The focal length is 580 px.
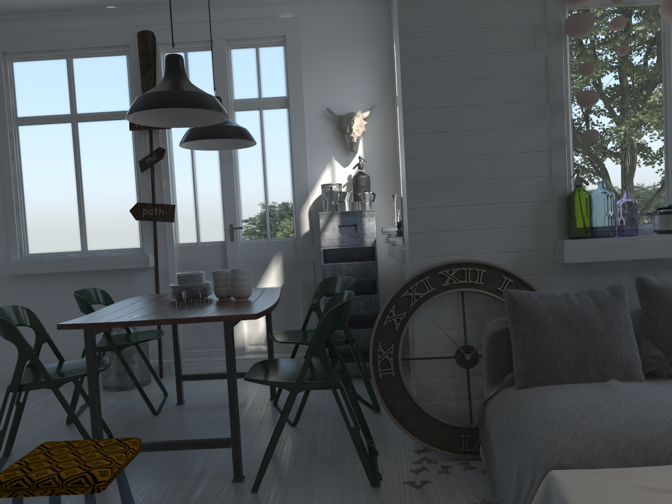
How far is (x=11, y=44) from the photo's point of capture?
5.81 m

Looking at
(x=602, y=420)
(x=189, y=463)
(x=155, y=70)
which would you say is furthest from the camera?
(x=155, y=70)

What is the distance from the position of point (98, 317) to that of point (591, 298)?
9.01 ft

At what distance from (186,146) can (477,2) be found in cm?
274

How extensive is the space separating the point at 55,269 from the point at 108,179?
1.04 metres

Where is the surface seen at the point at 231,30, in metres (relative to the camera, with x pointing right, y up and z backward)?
(-1.04, 2.30, -5.76)

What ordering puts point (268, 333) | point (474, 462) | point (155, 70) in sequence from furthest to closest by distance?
point (155, 70) > point (268, 333) > point (474, 462)

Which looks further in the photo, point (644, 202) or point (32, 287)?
point (32, 287)

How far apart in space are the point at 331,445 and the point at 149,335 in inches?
75.5

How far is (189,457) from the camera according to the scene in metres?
3.61

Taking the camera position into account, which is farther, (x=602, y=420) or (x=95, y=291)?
(x=95, y=291)

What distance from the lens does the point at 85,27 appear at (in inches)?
228

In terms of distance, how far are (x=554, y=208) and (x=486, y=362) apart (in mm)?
1074

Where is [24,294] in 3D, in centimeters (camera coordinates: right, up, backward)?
(-319, -33, -596)

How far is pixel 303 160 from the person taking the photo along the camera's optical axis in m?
5.82

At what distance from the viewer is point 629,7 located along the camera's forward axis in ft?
11.4

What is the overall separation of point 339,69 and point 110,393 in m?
3.76

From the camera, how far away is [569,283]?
351 cm

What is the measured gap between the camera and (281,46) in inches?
230

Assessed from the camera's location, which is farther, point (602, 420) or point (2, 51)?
point (2, 51)

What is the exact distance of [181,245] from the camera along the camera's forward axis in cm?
595

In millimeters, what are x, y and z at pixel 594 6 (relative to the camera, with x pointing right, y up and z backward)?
(1547, 1528, -3478)

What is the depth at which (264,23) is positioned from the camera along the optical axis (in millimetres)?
5750
